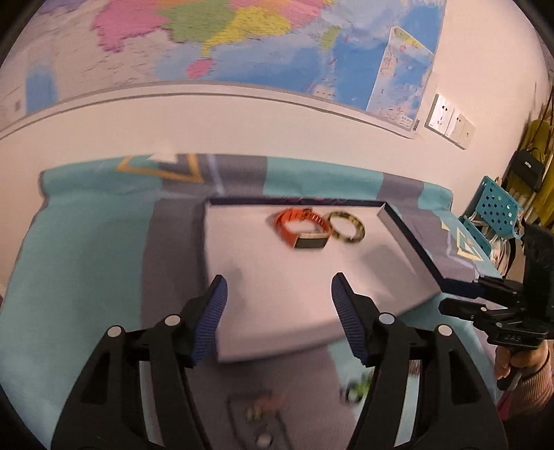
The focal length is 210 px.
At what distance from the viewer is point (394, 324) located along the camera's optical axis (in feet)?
0.223

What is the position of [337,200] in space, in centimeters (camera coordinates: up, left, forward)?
(3.4, -8.7, 30.6)

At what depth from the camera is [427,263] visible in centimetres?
25.6

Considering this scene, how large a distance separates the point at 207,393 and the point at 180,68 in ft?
1.174

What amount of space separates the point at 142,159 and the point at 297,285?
0.279 meters

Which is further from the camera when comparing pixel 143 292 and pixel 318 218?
pixel 318 218

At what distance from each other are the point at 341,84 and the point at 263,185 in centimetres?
21.3

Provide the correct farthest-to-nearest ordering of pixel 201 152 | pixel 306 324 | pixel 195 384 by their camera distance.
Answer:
pixel 201 152, pixel 306 324, pixel 195 384

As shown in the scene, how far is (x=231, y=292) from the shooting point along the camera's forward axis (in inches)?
7.61

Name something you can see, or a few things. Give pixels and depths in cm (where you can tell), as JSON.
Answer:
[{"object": "shallow grey tray", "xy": [398, 273], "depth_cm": 26.0}, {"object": "orange watch", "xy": [300, 228]}]

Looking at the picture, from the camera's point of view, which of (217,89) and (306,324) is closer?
(306,324)

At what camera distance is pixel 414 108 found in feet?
1.061

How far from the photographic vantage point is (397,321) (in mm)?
69

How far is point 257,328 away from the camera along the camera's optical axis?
0.567 ft

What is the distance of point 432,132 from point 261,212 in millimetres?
444

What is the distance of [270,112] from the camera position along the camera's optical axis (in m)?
0.286

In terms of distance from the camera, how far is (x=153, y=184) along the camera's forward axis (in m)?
0.286

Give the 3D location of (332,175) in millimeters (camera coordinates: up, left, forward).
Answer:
(87, -96, 368)
